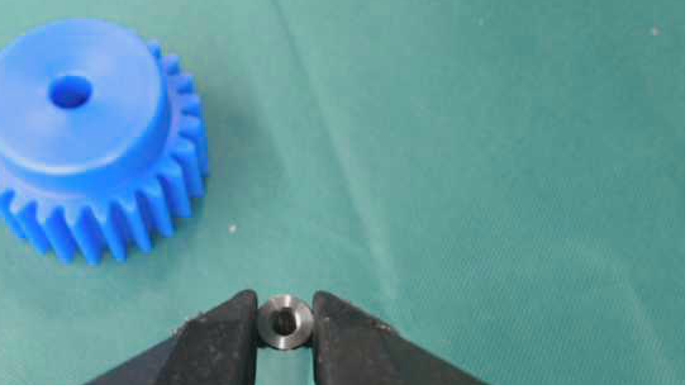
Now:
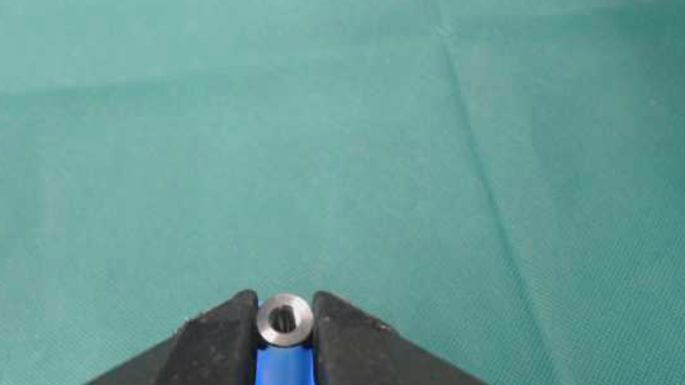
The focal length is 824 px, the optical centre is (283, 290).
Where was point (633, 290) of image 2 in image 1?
[375, 16]
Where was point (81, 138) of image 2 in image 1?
out of view
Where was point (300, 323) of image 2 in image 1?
moved
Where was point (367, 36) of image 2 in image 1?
out of view
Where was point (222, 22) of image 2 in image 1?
out of view
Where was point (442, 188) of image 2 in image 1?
out of view
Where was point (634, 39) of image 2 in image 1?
out of view
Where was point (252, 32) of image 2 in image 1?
out of view
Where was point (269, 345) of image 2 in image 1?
moved
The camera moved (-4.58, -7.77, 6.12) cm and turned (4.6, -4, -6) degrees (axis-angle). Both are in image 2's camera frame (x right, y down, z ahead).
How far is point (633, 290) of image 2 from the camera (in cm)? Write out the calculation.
Same point in image 1: (375, 16)
Lens distortion: small
With the camera's turn undone = (375, 16) rotated by (-4.6, 4, 6) degrees = (455, 99)
Parallax in y = 99 - 290 = -191 px
Pixels from centre = 99 - 290 = -191 px
Depth = (focal length × move down - pixels from centre × move ahead) / parallax = (824 × (-7.77) - (-191) × 6.12) / (-191) = (-6402.48 - (-1168.92)) / (-191) = -5233.56 / (-191) = 27.4 cm
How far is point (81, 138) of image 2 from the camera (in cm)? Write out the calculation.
Same point in image 1: out of view, so can't triangulate
Estimated depth ≈ 30.8 cm
